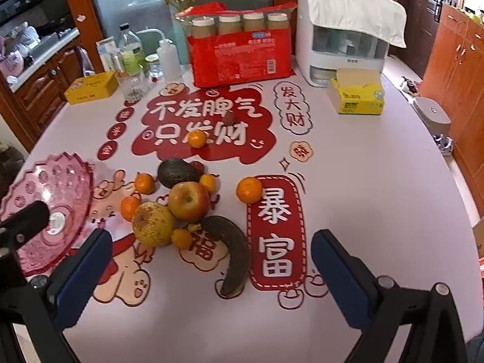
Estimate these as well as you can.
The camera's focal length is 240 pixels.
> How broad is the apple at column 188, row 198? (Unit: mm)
68 mm
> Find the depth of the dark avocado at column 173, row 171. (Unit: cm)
41.2 cm
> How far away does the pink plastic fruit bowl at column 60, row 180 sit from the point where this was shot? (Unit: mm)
454 mm
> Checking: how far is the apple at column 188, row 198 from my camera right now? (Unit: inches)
14.6 in
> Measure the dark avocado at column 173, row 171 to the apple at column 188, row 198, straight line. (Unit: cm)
6.5 cm
